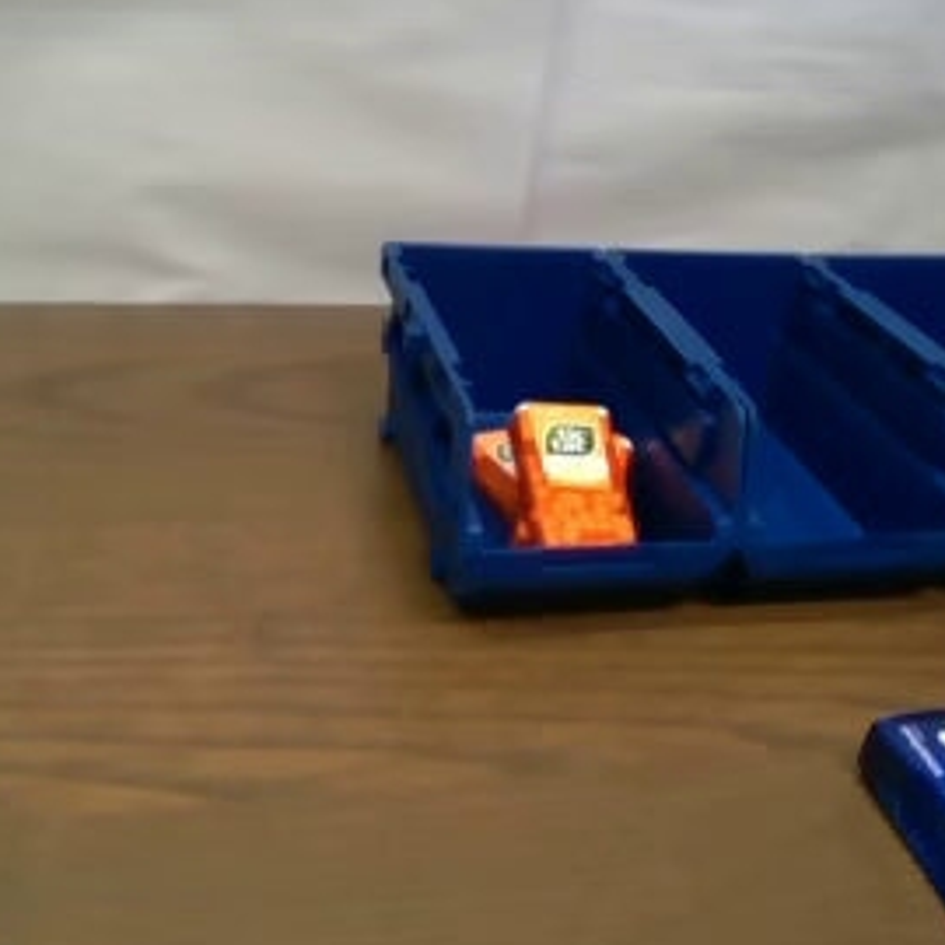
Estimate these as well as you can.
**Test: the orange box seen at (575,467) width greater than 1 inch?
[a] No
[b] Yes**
b

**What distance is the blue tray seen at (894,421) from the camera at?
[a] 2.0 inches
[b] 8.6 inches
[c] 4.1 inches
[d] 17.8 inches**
d

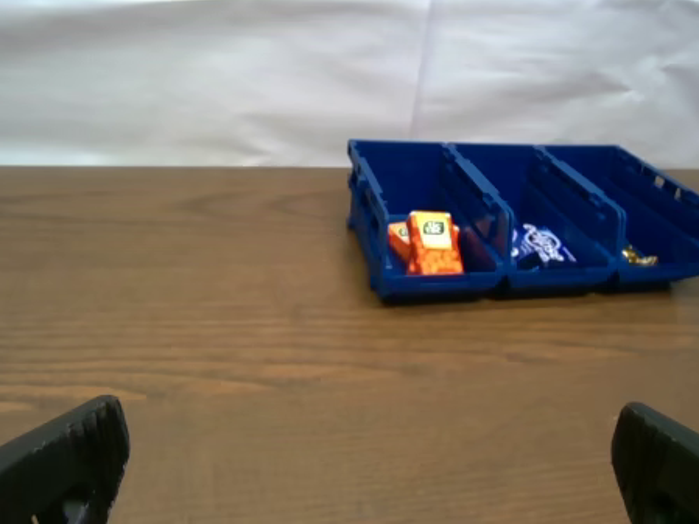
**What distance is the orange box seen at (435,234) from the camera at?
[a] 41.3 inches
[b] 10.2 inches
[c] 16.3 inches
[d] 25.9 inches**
c

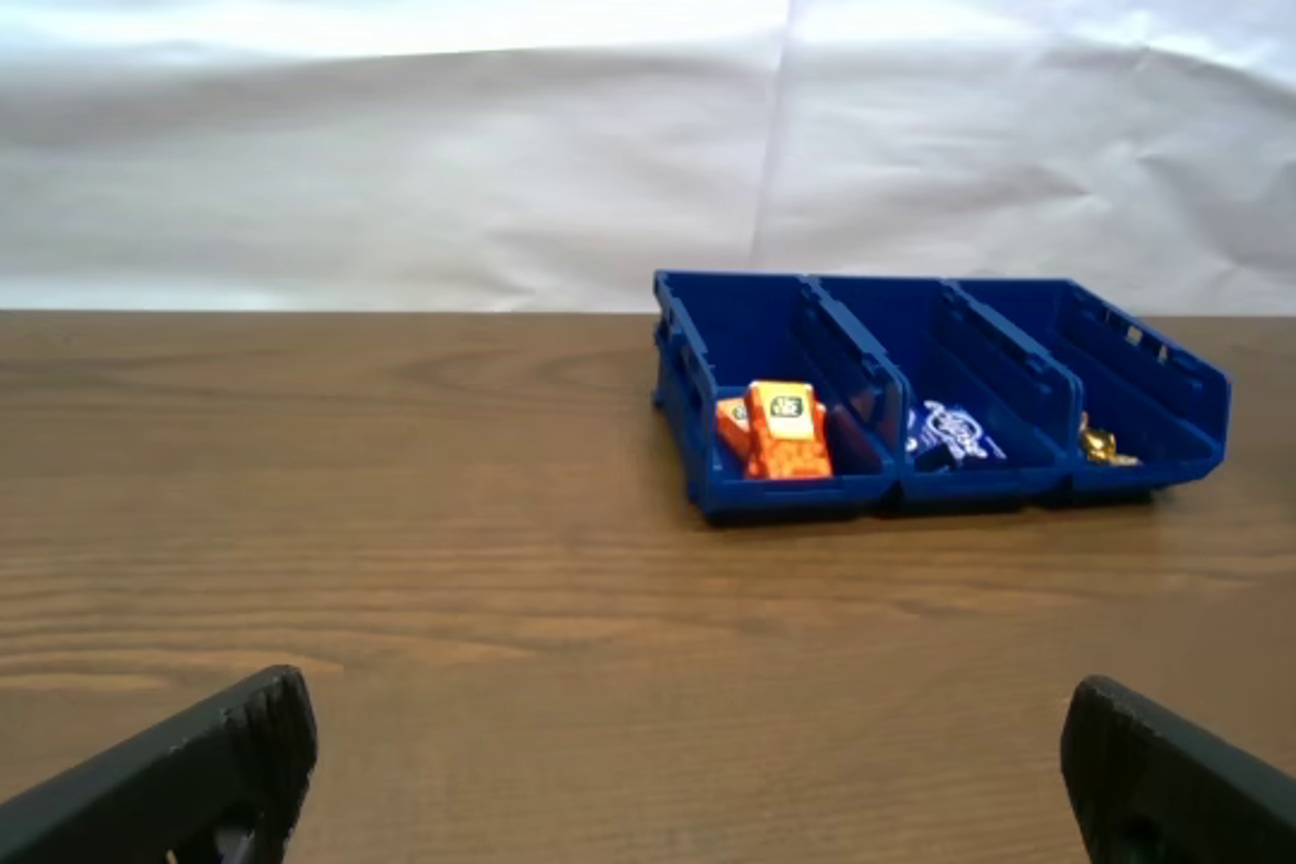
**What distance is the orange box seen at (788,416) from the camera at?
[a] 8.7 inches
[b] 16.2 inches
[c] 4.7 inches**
b

